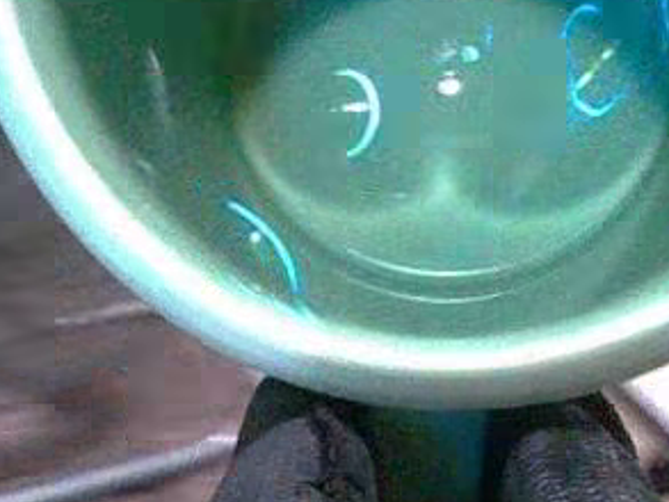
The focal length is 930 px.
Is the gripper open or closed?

The gripper is open, with a gap between its two fingertips.

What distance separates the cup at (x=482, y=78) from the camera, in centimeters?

about 12 cm

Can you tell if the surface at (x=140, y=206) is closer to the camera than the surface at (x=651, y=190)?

yes

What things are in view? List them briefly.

Pale-rimmed round container, two dark gripper fingertips, brownish surface

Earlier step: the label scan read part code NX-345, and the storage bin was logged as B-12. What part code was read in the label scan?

The label scan read part code NX-345.

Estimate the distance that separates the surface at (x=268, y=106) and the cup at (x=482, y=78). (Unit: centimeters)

about 3 cm

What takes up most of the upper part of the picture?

A shiny round container with a pale rim

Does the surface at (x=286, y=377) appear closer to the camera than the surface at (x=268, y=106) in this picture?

yes

